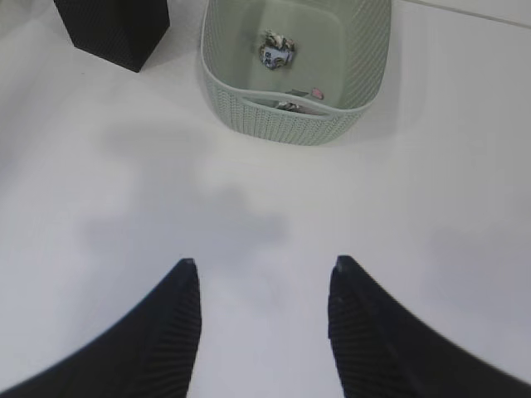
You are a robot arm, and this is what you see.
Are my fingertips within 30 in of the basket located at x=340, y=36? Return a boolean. True
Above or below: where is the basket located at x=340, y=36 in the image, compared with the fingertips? Above
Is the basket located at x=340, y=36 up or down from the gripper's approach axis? Up
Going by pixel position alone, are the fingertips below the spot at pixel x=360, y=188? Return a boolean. True
